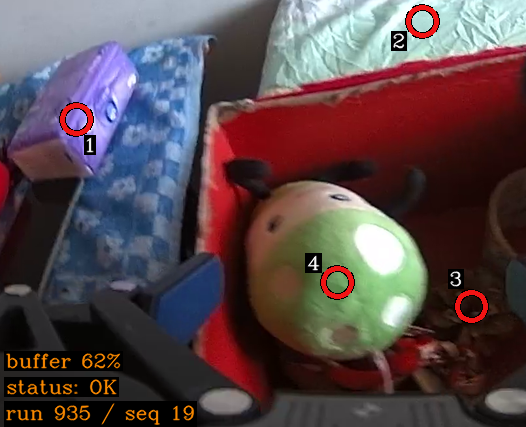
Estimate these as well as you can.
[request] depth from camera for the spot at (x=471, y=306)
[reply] 9.6 inches, roughly.
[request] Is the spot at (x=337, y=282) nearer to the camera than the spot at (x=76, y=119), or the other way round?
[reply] The spot at (x=337, y=282) is closer to the camera.
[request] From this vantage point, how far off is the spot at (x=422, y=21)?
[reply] It's 18.8 inches away.
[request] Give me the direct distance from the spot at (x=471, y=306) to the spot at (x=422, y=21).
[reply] About 13.9 inches apart.
